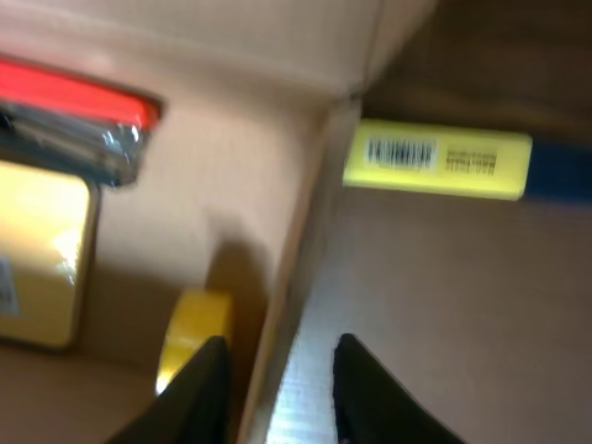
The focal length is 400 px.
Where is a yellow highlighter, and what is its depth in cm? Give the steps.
Position in the image: (442, 163)
Edges: (476, 196), (482, 130)
Apparent size = sqrt((482 - 476)^2 + (196 - 130)^2) = 66 px
Physical size: about 2.7 cm
Distance = focal length * physical size / apparent size = 400 * 2.7 / 66 = 16.4 cm
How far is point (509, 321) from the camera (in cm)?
18.6
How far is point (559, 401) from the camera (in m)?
0.190
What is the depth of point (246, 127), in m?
0.180
